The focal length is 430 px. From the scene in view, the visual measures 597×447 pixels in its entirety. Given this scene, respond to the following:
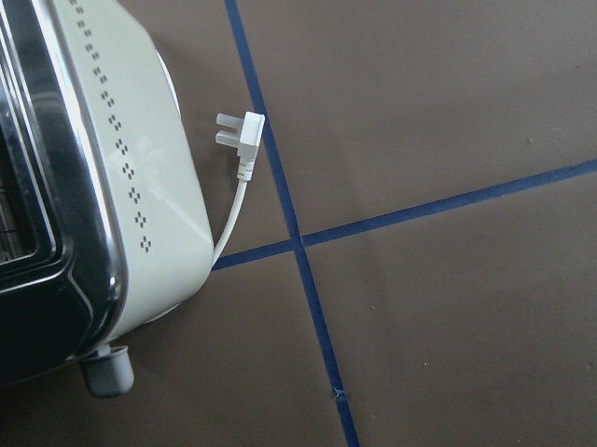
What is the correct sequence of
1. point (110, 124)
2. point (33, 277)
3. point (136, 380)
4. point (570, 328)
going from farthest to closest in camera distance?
point (136, 380) → point (570, 328) → point (110, 124) → point (33, 277)

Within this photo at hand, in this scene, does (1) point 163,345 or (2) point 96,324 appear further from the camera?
(1) point 163,345

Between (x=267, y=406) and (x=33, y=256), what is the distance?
0.248 metres

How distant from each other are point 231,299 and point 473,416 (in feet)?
0.743

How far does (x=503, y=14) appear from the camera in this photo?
35.5cm

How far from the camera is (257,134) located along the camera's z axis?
341 millimetres

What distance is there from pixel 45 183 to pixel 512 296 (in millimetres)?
343

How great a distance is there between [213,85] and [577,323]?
36.5 cm

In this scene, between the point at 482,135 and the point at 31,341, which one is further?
the point at 482,135

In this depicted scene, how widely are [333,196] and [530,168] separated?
163 mm

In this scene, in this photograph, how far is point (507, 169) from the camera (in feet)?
1.173

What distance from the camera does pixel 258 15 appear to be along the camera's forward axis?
0.370m

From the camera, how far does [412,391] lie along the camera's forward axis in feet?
1.202

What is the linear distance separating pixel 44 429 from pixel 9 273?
0.274 metres

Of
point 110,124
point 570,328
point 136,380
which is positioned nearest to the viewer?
point 110,124

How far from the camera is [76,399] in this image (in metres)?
0.388

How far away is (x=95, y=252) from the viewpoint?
0.194 metres

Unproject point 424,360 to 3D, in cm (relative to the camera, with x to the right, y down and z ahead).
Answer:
(10.6, 11.4, 36.5)

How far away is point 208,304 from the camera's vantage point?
1.239 feet

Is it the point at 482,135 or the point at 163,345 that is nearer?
the point at 482,135

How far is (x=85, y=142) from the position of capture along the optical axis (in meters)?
0.196

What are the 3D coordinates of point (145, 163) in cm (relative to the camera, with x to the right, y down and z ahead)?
(-8.9, -3.7, 25.4)

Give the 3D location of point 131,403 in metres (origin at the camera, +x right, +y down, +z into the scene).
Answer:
(-0.149, 0.158, 0.384)
